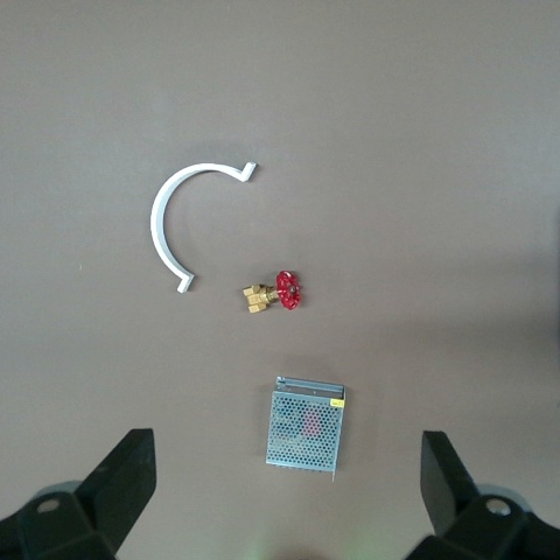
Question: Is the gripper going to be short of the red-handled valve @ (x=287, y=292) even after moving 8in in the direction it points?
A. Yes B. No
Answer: A. Yes

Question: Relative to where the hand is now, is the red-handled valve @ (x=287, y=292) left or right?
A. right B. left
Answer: B. left

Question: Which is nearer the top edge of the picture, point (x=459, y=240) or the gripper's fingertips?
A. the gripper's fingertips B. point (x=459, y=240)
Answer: B. point (x=459, y=240)

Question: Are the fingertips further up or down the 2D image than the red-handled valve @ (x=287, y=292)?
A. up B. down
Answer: B. down

